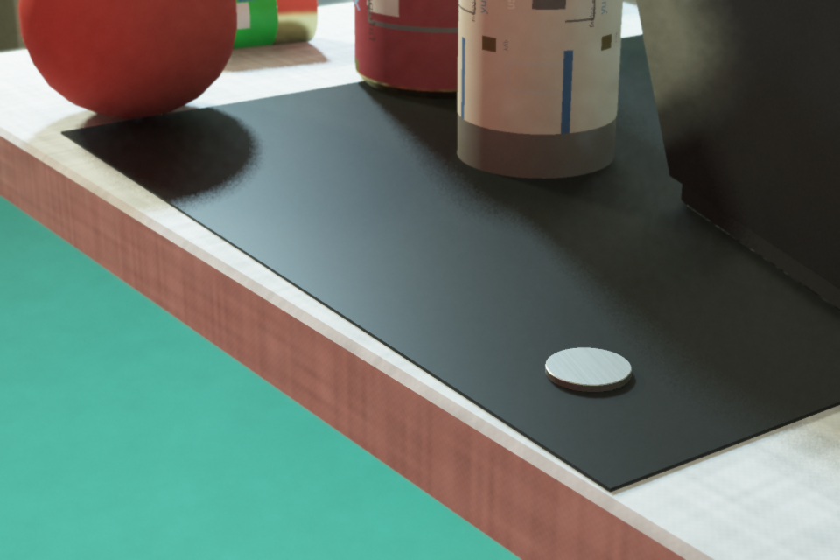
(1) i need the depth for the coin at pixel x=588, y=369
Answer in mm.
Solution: 339 millimetres
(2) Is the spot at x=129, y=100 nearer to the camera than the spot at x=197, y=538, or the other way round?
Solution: the spot at x=129, y=100
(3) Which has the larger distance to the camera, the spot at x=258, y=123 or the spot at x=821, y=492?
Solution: the spot at x=258, y=123
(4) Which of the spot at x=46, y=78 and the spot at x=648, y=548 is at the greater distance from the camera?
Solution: the spot at x=46, y=78
